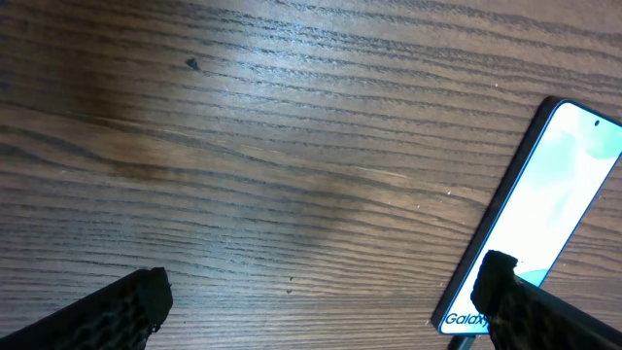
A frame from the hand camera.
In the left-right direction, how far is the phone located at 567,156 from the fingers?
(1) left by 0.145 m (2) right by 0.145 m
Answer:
2
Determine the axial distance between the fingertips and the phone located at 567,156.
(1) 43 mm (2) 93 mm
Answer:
2
